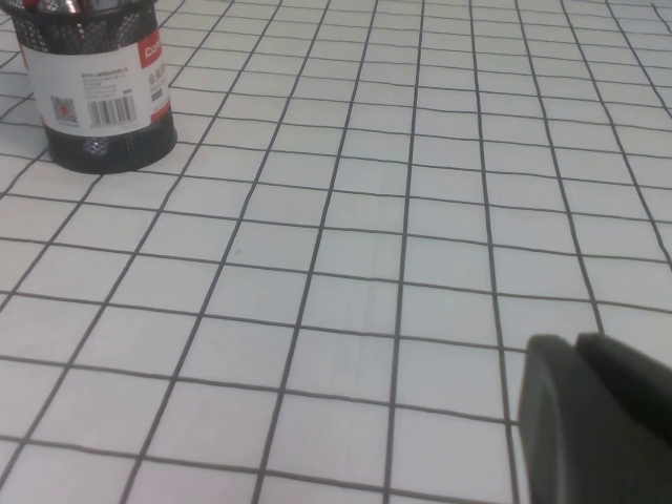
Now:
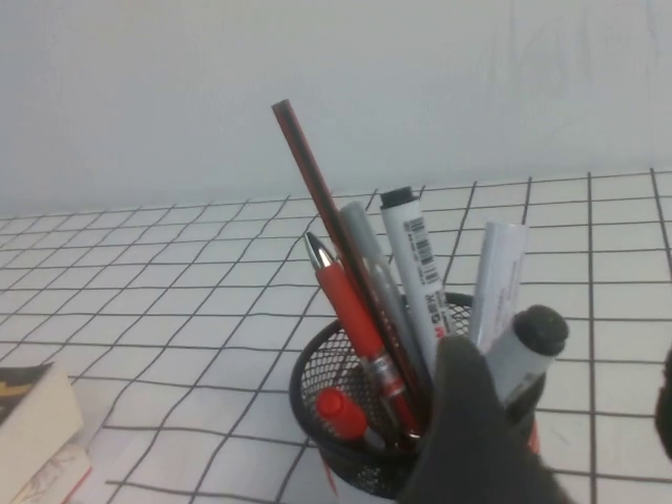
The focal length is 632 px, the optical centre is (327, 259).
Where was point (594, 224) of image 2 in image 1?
[285, 4]
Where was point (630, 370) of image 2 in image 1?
[266, 77]
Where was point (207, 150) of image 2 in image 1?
out of view
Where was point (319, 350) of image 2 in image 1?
out of view
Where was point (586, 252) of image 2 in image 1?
[271, 19]
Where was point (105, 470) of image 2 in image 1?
out of view
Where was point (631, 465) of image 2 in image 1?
[242, 115]
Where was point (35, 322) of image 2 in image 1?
out of view
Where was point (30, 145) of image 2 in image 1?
out of view
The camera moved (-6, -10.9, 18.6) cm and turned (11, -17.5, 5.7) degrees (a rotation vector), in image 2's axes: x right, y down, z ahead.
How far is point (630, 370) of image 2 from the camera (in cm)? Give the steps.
Same point in image 1: (266, 77)
Lens distortion: small
With the camera's turn undone = (266, 77) rotated by (-11, 17.5, -5.7) degrees = (449, 199)
Disparity in x = 449 − 630 = -181 px
Pixels from centre = 449 − 327 = 122 px
Depth = (focal length × move right − pixels from centre × move ahead) / disparity = (632 × (-6) − 122 × 18.6) / (-181) = (-3792 − 2269.2) / (-181) = -6061.2 / (-181) = 33.5 cm
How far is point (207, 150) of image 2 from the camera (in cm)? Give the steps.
Same point in image 1: out of view, so can't triangulate
Depth ≈ 69.5 cm
